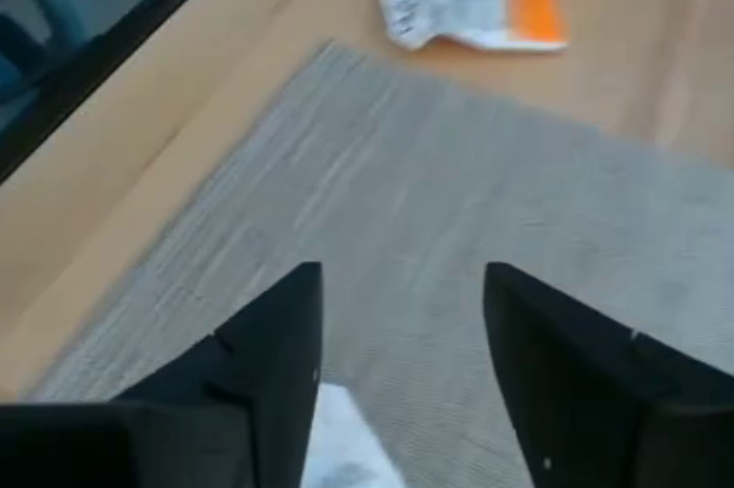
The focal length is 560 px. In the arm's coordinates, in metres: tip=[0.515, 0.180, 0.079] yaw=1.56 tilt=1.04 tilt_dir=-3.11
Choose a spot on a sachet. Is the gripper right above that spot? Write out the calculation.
Sachet: pixel (354, 455)
Going straight down, the gripper lands at: (415, 406)
Error right in the picture ≈ -0.018 m
Error up in the picture ≈ -0.014 m
Picture right, in the arm's axes = (cos(yaw), sin(yaw)) = (cos(1.56), sin(1.56)) = (0.011, 1.000)
Picture up, in the arm's axes = (-sin(yaw), cos(yaw)) = (-1.000, 0.011)
Move = error right * picture right + error up * picture up = -0.018 * (0.011, 1.000) + (-0.014) * (-1.000, 0.011) = (0.014, -0.018) m
Target = tip + move = (0.515, 0.180) + (0.014, -0.018) = (0.529, 0.162) m
Length of the move = sqrt(0.014^2 + (-0.018)^2) = 0.023 m
Lined up (within 0.02 m)? 0.023 >= 0.02, so no
